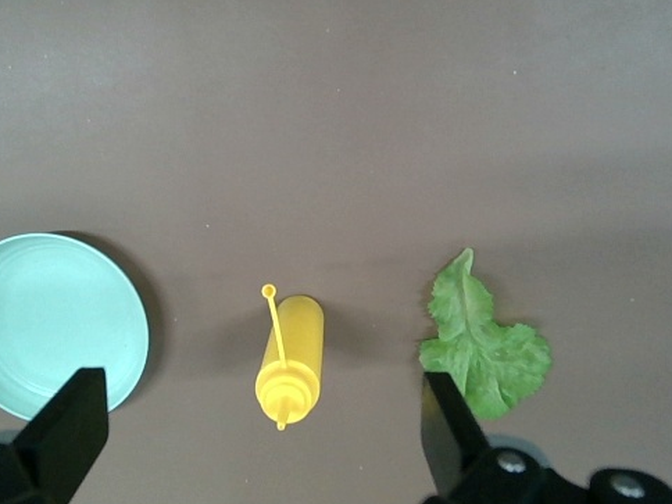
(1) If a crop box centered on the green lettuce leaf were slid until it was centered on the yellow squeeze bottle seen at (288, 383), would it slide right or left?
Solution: left
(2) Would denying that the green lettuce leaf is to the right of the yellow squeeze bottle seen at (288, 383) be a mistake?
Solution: yes
